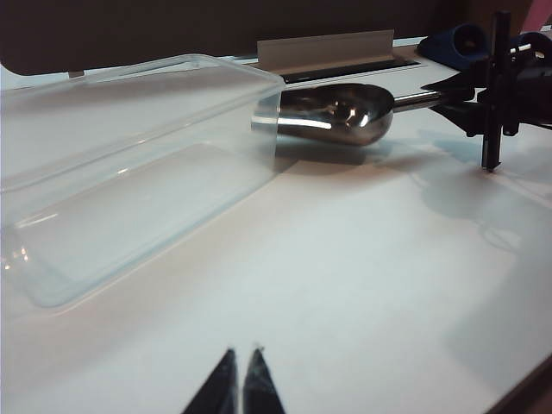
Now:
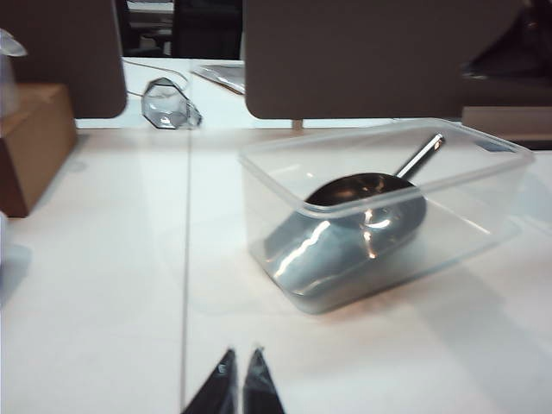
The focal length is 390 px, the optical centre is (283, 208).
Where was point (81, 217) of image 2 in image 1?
out of view
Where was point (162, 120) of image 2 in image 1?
out of view
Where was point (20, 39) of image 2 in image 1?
out of view
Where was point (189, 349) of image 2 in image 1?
out of view
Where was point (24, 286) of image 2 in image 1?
out of view
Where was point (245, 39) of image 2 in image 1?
out of view
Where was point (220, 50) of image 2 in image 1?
out of view
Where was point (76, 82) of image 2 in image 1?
out of view
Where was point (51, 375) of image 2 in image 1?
out of view
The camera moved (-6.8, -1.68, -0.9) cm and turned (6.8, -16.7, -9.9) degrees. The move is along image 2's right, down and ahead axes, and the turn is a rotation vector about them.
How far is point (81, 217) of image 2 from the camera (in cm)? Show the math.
Match in image 1: out of view, so can't triangulate
Depth ≈ 44.3 cm
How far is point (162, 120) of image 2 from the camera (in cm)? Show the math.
Match in image 1: out of view, so can't triangulate
Depth ≈ 70.2 cm
